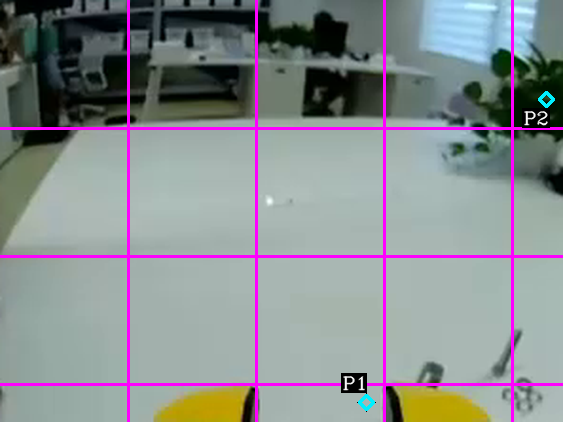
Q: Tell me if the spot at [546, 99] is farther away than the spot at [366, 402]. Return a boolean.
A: true
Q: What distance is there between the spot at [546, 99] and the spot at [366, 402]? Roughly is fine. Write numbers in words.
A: eight hundred fifty millimetres
